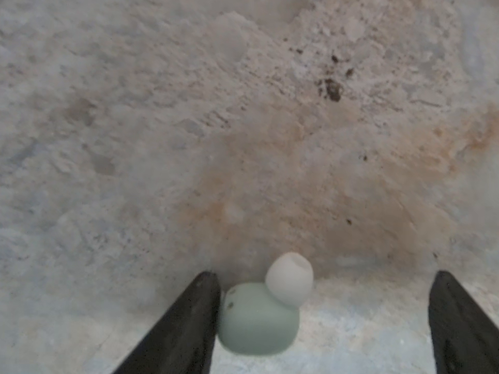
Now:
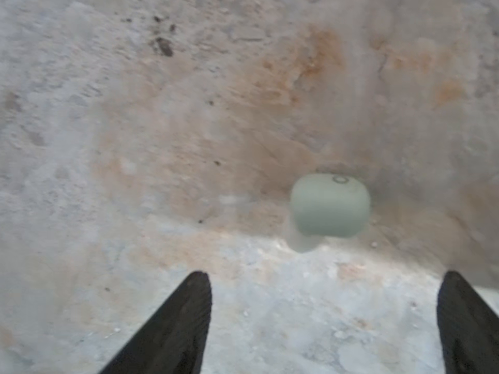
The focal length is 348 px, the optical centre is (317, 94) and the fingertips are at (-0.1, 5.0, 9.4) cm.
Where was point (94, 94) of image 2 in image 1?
[219, 124]
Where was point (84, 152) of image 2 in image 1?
[174, 191]
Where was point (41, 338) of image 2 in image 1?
out of view
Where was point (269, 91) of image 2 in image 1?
[430, 157]
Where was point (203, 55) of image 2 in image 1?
[375, 108]
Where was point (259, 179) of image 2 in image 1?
[389, 243]
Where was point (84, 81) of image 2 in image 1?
[209, 106]
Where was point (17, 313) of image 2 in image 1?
out of view
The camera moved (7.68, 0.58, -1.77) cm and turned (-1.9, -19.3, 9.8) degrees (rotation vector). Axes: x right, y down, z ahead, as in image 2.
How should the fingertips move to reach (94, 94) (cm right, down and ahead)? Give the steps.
Same point in image 1: (219, 124)
Lens distortion: small
Corrected for the turn = (219, 124) rotated by (1.9, 19.3, -9.8) degrees = (344, 117)
Disparity in x = 344 − 94 = 250 px
Pixels from centre = 344 − 317 = 27 px
Depth = (focal length × move right − pixels from centre × move ahead) / disparity = (348 × 7.68 − 27 × (-1.77)) / 250 = (2672.64 − (-47.79)) / 250 = 2720.43 / 250 = 10.9 cm
Right of the camera = (x − centre x) × depth / focal length = (94 − 317) × 10.9 / 348 = -7.0 cm
Down from the camera = (y − centre y) × depth / focal length = (94 − 94) × 10.9 / 348 = 0.0 cm
Offset = (right, down, depth) − fingertips = (-7.0, 0.0, 10.9) − (-0.1, 5.0, 9.4) = (-6.9, -5.0, 1.5) cm
Between the fingers? no
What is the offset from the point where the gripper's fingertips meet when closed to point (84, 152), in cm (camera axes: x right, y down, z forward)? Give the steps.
Same point in image 1: (174, 191)
Lens distortion: small
Corrected for the turn = (174, 191) rotated by (1.9, 19.3, -9.8) degrees = (314, 184)
Disparity in x = 314 − 84 = 230 px
Pixels from centre = 314 − 317 = -3 px
Depth = (focal length × move right − pixels from centre × move ahead) / disparity = (348 × 7.68 − (-3) × (-1.77)) / 230 = (2672.64 − 5.31) / 230 = 2667.33 / 230 = 11.6 cm
Right of the camera = (x − centre x) × depth / focal length = (84 − 317) × 11.6 / 348 = -7.8 cm
Down from the camera = (y − centre y) × depth / focal length = (152 − 94) × 11.6 / 348 = 1.9 cm
Offset = (right, down, depth) − fingertips = (-7.8, 1.9, 11.6) − (-0.1, 5.0, 9.4) = (-7.7, -3.1, 2.2) cm
Between the fingers? no
